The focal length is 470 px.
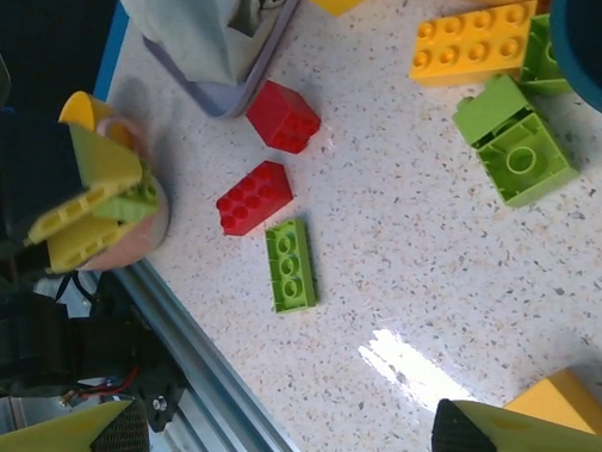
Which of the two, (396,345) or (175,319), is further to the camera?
(175,319)

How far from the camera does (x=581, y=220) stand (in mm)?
222

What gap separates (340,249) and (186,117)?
235mm

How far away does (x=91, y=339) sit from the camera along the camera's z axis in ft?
1.399

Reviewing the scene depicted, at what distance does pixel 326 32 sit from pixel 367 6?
36mm

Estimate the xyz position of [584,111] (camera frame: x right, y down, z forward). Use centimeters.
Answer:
(13.4, -5.4, 22.6)

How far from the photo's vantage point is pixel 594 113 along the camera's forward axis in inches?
8.79

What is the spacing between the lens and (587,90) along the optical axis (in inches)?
6.56

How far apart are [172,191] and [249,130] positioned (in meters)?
0.123

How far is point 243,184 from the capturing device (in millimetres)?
359

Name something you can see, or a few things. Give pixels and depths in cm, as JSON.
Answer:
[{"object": "yellow-orange brick", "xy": [572, 400], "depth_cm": 19.4}]

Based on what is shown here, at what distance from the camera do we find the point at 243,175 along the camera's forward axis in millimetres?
393

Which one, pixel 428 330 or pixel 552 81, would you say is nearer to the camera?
pixel 552 81

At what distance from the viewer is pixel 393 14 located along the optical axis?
306 millimetres

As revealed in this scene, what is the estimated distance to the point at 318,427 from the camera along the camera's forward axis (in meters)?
0.315

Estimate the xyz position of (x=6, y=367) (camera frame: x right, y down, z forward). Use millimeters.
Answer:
(-238, 114, 359)

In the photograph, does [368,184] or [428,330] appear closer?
[428,330]

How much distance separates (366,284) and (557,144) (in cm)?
13.5
